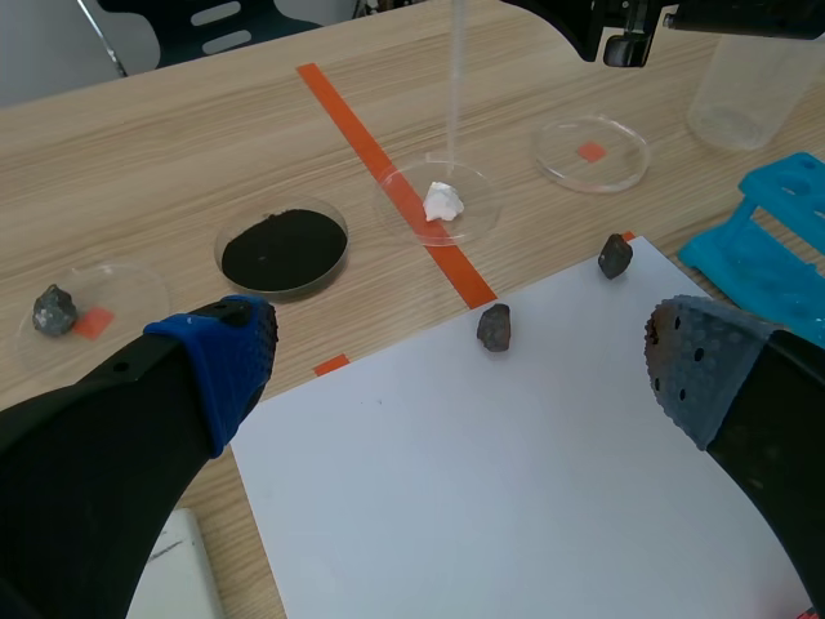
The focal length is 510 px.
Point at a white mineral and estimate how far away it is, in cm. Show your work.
Location: (445, 201)
Endpoints: (423, 201), (462, 201)
Size in the image = 462 - 423 = 39 px
True size: about 2.8 cm
Depth = focal length * true size / size in the image = 510 * 2.8 / 39 = 36.6 cm
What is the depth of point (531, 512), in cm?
24.8
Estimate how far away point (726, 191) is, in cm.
38.6
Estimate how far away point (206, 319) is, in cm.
9.2
